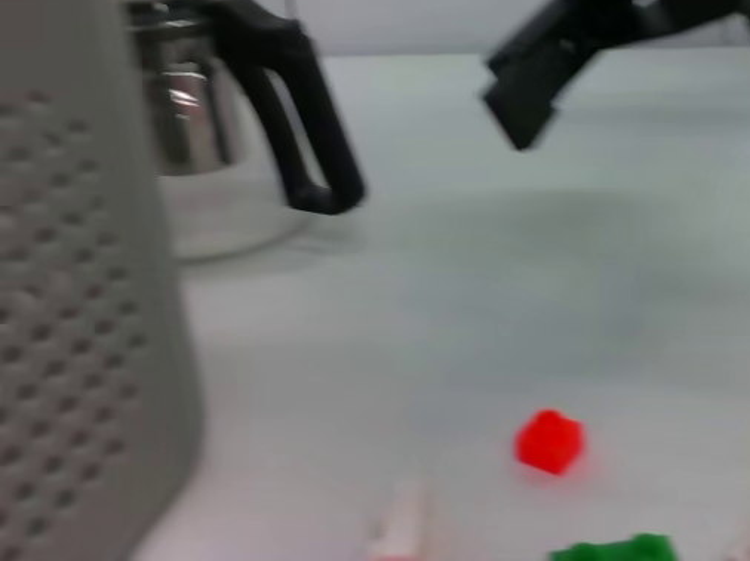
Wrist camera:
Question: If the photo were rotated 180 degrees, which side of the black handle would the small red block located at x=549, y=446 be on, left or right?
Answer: Left

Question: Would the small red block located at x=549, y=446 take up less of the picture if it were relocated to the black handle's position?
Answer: Yes

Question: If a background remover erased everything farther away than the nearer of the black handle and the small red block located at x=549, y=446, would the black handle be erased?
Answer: Yes

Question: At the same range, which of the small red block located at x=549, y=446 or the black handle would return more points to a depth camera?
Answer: The black handle

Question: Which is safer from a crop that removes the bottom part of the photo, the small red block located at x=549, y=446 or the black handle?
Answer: The black handle

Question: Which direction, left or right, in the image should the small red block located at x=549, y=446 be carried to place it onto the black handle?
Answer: Left

